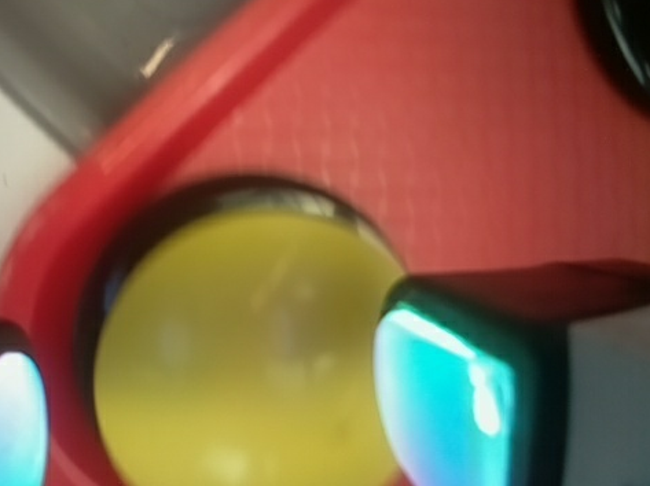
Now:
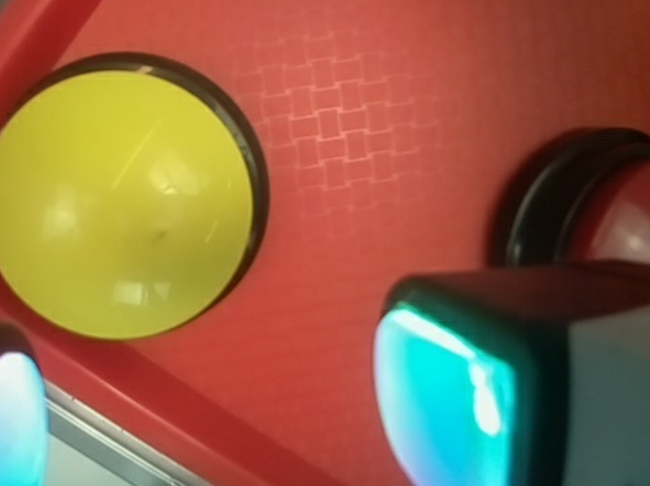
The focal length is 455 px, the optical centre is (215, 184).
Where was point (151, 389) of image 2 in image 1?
out of view
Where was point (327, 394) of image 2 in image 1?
out of view
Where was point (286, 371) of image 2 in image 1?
out of view
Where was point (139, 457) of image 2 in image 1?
out of view
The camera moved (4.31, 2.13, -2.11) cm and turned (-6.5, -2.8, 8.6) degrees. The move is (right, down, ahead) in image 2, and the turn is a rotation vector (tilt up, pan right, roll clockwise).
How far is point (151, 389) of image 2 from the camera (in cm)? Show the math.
Match in image 1: out of view, so can't triangulate
Estimated depth ≈ 15.0 cm
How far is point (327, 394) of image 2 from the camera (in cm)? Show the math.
Match in image 1: out of view, so can't triangulate
Estimated depth ≈ 16.2 cm
